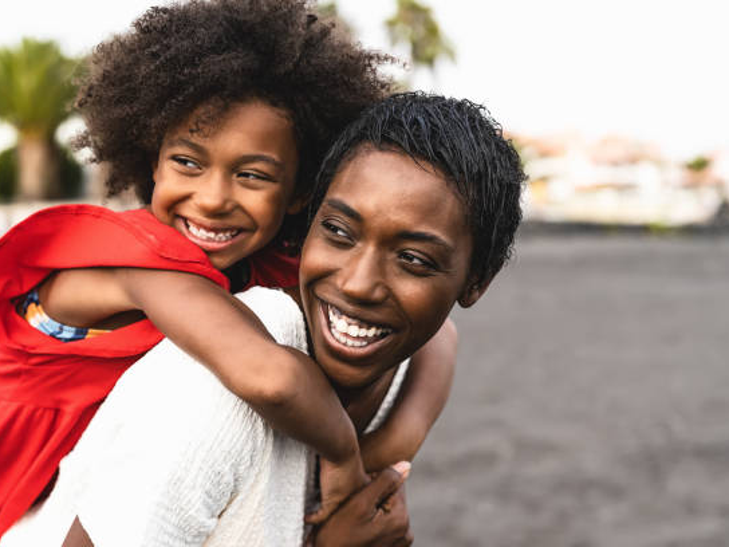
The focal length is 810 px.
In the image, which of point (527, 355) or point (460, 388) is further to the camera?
point (527, 355)

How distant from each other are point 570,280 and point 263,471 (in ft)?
58.0

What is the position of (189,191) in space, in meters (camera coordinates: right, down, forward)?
(-0.49, -0.23, 2.27)

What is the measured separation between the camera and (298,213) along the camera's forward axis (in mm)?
2469

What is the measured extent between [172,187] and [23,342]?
59 centimetres

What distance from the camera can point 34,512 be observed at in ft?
5.93

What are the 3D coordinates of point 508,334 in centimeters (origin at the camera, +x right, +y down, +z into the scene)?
(204, 86, 1149)

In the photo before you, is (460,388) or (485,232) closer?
(485,232)

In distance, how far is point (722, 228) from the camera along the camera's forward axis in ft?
101

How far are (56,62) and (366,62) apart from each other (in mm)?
36912

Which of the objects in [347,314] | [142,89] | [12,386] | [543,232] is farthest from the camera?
[543,232]

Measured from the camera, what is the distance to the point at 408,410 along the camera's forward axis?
2.08 m

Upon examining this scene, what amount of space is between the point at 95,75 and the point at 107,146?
222 mm

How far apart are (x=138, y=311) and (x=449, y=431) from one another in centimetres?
514

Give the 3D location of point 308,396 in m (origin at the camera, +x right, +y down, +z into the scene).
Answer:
(-0.11, 0.24, 1.57)

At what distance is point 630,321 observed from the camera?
12.7m

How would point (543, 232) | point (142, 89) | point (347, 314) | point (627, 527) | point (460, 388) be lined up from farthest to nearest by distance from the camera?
point (543, 232)
point (460, 388)
point (627, 527)
point (142, 89)
point (347, 314)

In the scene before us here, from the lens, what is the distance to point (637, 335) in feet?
37.3

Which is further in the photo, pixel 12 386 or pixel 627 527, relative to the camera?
pixel 627 527

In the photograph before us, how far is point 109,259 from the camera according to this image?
1.91m

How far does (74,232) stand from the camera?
6.50 ft

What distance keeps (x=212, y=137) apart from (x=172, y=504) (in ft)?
3.94

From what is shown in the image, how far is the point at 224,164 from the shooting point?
2.28 meters
